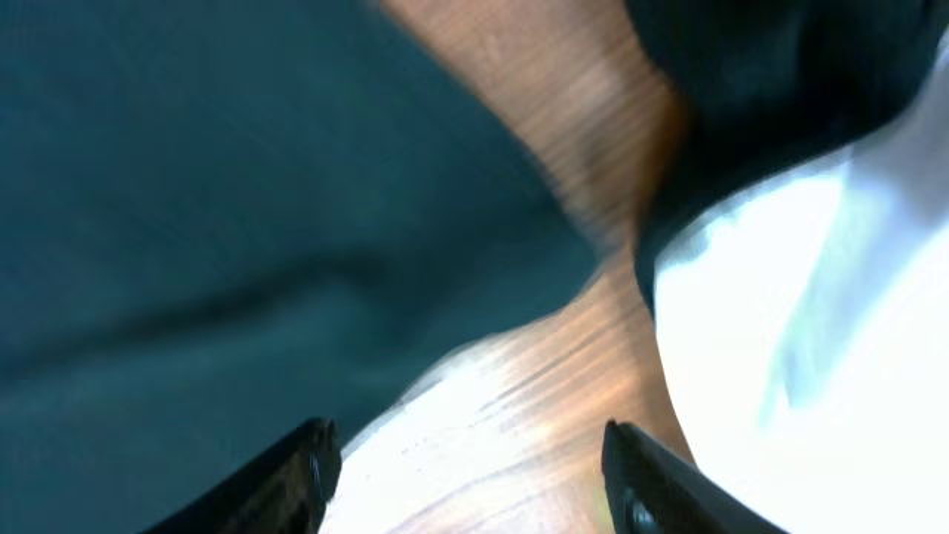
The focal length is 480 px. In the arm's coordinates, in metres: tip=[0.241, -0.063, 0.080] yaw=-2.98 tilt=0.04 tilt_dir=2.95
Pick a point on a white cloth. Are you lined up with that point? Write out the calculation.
White cloth: pixel (802, 275)
Where the gripper would land: (462, 254)
Offset right in the image ≈ 0.127 m
Offset up in the image ≈ -0.008 m
Image right, in the arm's axes = (cos(yaw), sin(yaw)) = (cos(-2.98), sin(-2.98)) = (-0.987, -0.161)
Image up, in the arm's axes = (-sin(yaw), cos(yaw)) = (0.161, -0.987)
Move = offset right × image right + offset up × image up = 0.127 × (-0.987, -0.161) + (-0.008) × (0.161, -0.987) = (-0.127, -0.013) m
New position = tip + move = (0.241, -0.063) + (-0.127, -0.013) = (0.114, -0.076) m
Length of the move = √((-0.127)² + (-0.013)²) = 0.128 m
Lined up (within 0.02 m)? 0.128 ≥ 0.02, so no
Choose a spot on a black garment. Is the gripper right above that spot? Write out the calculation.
Black garment: pixel (285, 223)
Where the gripper would land: (462, 254)
Offset right in the image ≈ -0.063 m
Offset up in the image ≈ 0.012 m
Image right, in the arm's axes = (cos(yaw), sin(yaw)) = (cos(-2.98), sin(-2.98)) = (-0.987, -0.161)
Image up, in the arm's axes = (-sin(yaw), cos(yaw)) = (0.161, -0.987)
Move = offset right × image right + offset up × image up = -0.063 × (-0.987, -0.161) + 0.012 × (0.161, -0.987) = (0.064, -0.002) m
New position = tip + move = (0.241, -0.063) + (0.064, -0.002) = (0.305, -0.065) m
Length of the move = √(0.064² + (-0.002)²) = 0.064 m
Lined up (within 0.02 m)? 0.064 ≥ 0.02, so no
